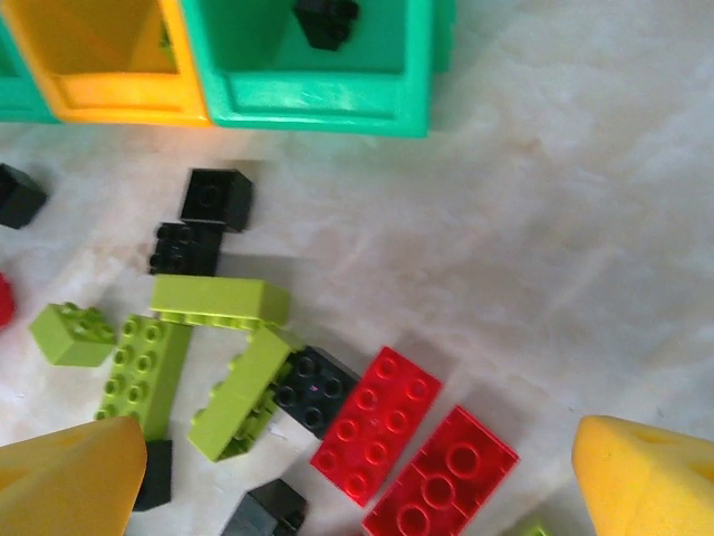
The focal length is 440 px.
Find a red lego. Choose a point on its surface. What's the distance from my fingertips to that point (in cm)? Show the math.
Where the fingertips would meet: at (360, 438), depth ≈ 9.3 cm
Red lego: at (385, 408), depth ≈ 19.2 cm
Ahead = object depth - fingertip depth = 19.2 - 9.3 = 9.9 cm
Right of the fingertips ≈ 1.2 cm
Down from the fingertips ≈ 2.4 cm
Straight-line distance = √(ahead² + right² + down²) = √(9.9² + 1.2² + 2.4²) = 10.3 cm
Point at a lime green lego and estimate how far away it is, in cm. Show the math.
Position in the image: (73, 335)
Opposite edges: (71, 366), (73, 304)
Apparent size = √((73 - 71)² + (366 - 304)²) = 62 px
True size ≈ 3.5 cm
Distance = focal length × true size / apparent size = 440 × 3.5 / 62 = 24.8 cm
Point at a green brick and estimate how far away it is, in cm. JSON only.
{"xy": [227, 427], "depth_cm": 19.9}
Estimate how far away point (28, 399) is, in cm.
27.4
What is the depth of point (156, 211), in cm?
28.1
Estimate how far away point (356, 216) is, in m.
0.240
